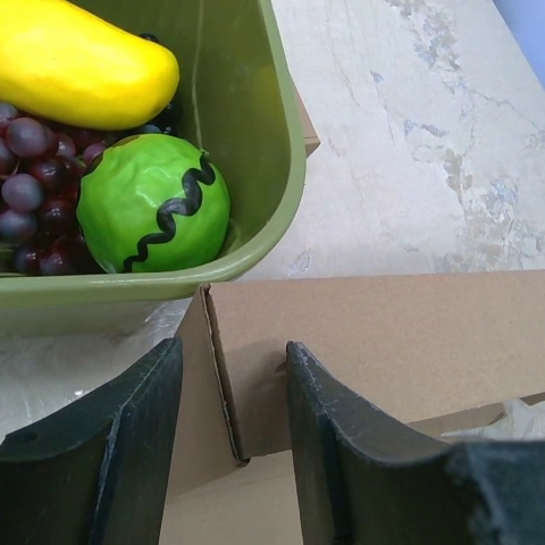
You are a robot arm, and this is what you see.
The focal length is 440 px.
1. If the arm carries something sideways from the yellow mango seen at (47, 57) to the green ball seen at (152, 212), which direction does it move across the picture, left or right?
right
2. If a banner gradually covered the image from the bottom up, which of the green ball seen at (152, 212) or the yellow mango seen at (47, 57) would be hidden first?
the green ball
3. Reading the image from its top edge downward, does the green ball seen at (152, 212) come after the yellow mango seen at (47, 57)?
yes
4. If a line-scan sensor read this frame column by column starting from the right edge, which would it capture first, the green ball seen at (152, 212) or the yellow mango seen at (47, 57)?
the green ball
